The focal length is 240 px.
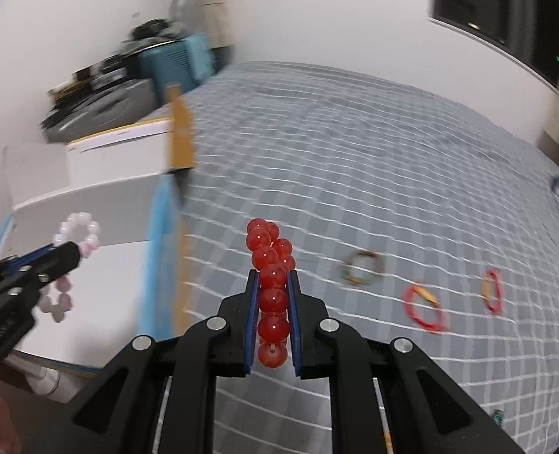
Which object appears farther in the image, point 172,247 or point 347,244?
point 347,244

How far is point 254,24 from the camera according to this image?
0.860m

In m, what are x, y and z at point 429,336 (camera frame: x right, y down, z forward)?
(0.195, 0.144, 0.245)

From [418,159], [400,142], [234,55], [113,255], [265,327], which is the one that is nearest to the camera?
[265,327]

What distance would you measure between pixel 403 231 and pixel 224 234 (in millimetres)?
294

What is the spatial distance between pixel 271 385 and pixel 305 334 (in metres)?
0.194

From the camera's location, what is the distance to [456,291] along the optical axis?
0.940 ft

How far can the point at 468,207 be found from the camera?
435 mm

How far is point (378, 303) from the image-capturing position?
0.284 m

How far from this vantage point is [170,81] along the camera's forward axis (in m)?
0.790

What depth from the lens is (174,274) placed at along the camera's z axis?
0.257 metres

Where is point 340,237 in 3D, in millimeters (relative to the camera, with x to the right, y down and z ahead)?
(92, 17, 357)

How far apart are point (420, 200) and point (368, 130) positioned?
31.5 centimetres

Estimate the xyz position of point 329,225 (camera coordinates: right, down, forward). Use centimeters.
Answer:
(7.9, -0.3, 37.4)

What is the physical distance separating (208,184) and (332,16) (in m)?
0.957

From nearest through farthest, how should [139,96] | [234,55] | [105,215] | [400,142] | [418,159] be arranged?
1. [105,215]
2. [418,159]
3. [400,142]
4. [139,96]
5. [234,55]

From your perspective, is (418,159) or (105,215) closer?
(105,215)

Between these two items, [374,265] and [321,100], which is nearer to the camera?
[374,265]

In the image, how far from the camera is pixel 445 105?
0.723 meters

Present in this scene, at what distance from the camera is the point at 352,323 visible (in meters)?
0.270

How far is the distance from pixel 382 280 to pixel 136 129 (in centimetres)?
55.0

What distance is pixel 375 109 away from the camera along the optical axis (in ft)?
2.408

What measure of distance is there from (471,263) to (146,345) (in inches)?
18.13
